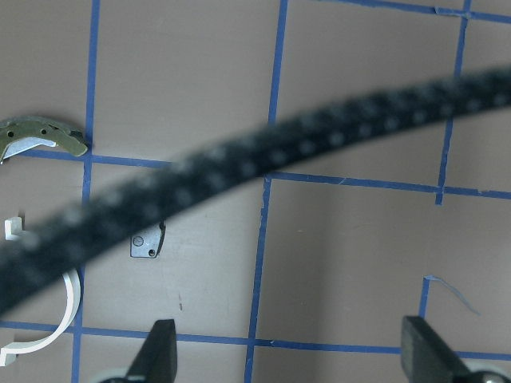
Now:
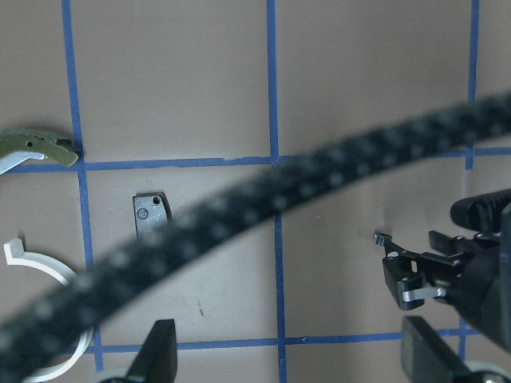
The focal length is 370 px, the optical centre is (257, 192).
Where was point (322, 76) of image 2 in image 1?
[317, 105]
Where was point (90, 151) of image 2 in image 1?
[99, 145]
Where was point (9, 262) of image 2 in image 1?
[7, 238]
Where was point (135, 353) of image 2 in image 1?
[113, 337]
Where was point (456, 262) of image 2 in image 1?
moved
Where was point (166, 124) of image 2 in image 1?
[172, 129]
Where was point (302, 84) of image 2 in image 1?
[299, 110]
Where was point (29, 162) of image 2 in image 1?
[41, 148]
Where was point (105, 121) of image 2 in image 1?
[116, 120]
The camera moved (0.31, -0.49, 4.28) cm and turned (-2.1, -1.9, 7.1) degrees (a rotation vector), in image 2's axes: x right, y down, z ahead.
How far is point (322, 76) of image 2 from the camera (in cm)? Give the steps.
Match in image 1: (317, 105)
Lens distortion: small
Without the rotation = (317, 105) rotated by (2.1, 1.9, -7.1) degrees = (318, 82)
Shift in y = 82 - 76 = 6 px, too small to triangulate
Depth by eye: about 44.6 cm
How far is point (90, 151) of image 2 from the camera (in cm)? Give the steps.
Match in image 1: (99, 145)
Lens distortion: small
Without the rotation = (99, 145) rotated by (2.1, 1.9, -7.1) degrees = (107, 151)
Shift in x = 107 - 90 = 17 px
Pixels from centre = 107 - 257 = -150 px
Depth = (focal length * move right - pixels from centre * move ahead) / shift = (370 * 0.31 - (-150) * 4.28) / 17 = (114.7 - (-642)) / 17 = 756.7 / 17 = 44.5 cm
